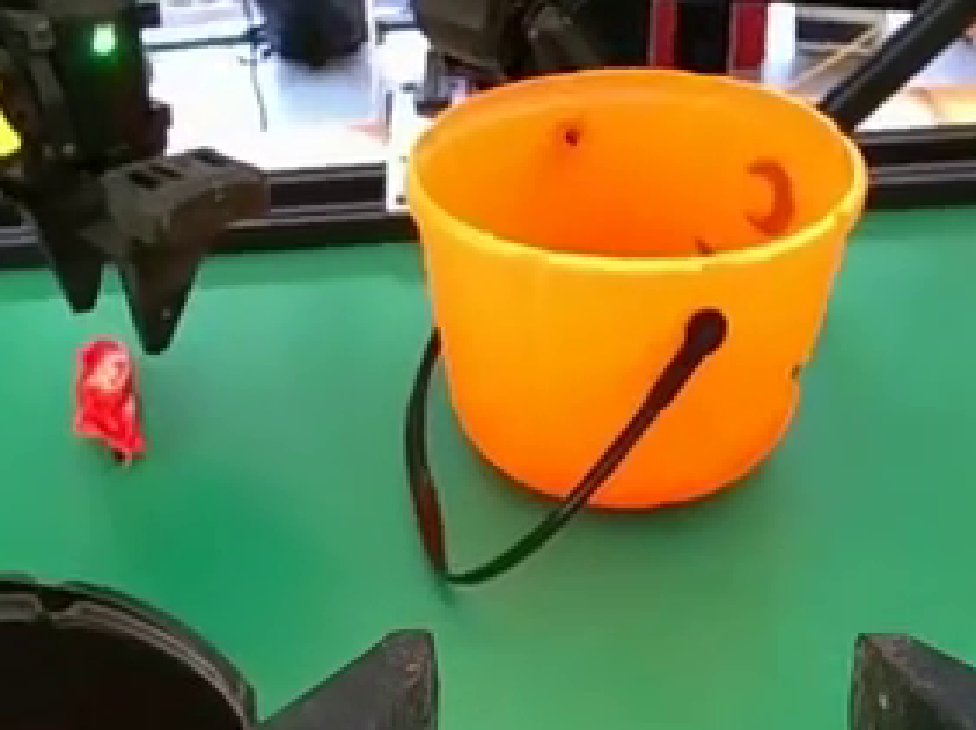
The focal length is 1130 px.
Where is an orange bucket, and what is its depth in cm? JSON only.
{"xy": [637, 199], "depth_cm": 52.9}
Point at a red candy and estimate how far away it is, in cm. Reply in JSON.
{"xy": [102, 363], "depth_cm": 54.6}
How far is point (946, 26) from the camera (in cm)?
59.6
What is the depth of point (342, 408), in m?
0.545
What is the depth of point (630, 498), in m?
0.463
